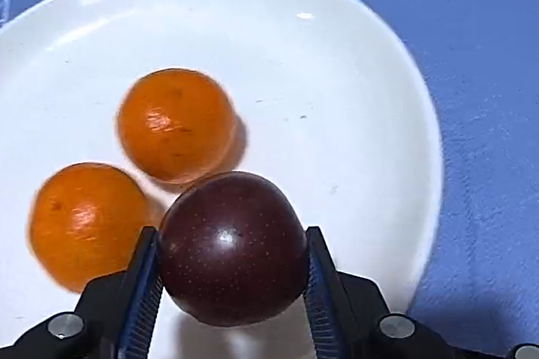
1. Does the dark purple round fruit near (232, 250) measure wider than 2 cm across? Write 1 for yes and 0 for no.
1
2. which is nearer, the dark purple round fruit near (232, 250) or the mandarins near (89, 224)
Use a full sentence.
Measured from the camera, the closer of the dark purple round fruit near (232, 250) and the mandarins near (89, 224) is the dark purple round fruit.
